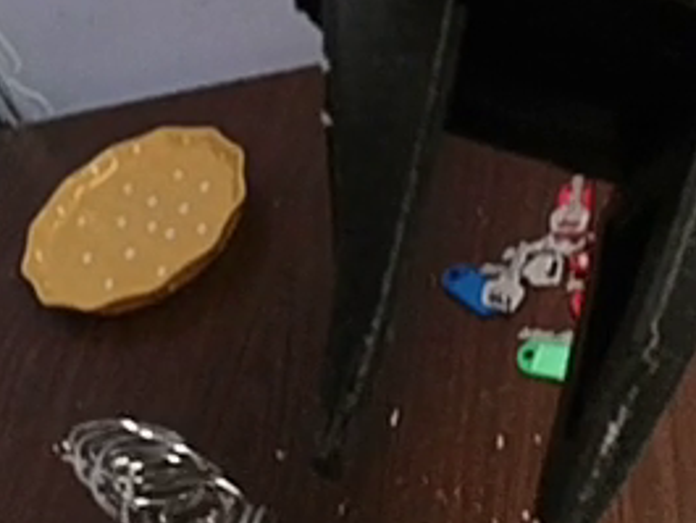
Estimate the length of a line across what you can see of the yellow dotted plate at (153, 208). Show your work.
Physical size ≈ 19.1 cm
Edge pixels: (36, 289), (239, 153)
Apparent size = sqrt((239 - 36)^2 + (289 - 153)^2) = 244 px
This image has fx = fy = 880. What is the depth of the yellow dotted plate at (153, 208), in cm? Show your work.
Depth = focal length * physical size / apparent size = 880 * 19.1 / 244 = 68.9 cm
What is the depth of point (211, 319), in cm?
59.9
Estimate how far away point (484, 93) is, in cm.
16.1
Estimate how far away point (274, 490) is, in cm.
47.6
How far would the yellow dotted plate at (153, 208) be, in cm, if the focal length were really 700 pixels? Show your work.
Depth = focal length * physical size / apparent size = 700 * 19.1 / 244 = 54.8 cm
